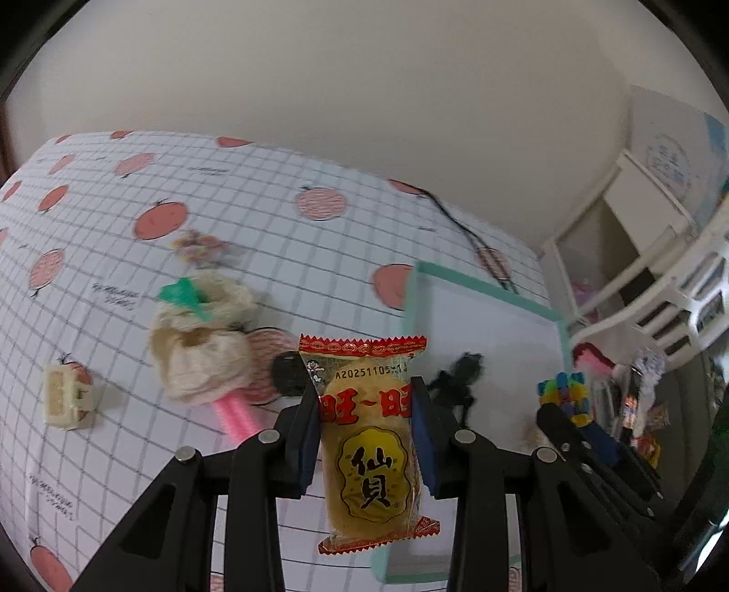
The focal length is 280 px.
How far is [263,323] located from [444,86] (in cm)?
33.2

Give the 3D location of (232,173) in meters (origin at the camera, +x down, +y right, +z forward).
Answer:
(-0.160, -0.153, 0.272)

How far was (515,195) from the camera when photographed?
36.5 cm

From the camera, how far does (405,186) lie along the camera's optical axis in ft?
1.128

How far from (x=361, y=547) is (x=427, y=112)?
0.402 meters

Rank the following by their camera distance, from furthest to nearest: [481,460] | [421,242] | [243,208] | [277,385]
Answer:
[421,242]
[243,208]
[277,385]
[481,460]

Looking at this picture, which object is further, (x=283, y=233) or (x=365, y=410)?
(x=283, y=233)

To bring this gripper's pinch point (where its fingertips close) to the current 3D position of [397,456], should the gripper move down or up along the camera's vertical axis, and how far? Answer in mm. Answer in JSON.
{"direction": "down", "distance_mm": 20}

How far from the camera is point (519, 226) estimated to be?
410 mm

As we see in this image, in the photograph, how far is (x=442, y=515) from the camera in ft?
0.523

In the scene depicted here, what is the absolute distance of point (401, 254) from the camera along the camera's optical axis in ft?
0.904

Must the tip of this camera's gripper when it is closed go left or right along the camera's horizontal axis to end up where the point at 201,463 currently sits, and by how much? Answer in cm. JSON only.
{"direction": "left", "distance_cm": 4.7}

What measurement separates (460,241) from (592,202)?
0.943 ft

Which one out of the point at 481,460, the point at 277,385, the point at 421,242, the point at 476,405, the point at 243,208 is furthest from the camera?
the point at 421,242

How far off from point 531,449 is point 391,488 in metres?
0.200

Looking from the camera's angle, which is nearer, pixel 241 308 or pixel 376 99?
pixel 241 308

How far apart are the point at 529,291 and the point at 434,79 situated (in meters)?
0.299

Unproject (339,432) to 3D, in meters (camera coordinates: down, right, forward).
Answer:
(0.045, -0.009, 0.097)

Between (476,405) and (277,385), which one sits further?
(476,405)

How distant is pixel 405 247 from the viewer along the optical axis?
0.283m

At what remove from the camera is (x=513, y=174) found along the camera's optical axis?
0.336 meters

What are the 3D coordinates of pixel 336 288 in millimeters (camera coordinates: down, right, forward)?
(-18, -23, 232)

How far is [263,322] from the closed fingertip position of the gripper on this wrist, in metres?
0.104

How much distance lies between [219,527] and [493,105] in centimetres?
47.9

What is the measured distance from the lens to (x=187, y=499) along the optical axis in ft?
0.157

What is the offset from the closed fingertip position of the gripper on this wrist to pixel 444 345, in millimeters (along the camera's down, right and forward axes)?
(-5, 68, 101)

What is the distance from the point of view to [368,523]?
0.265ft
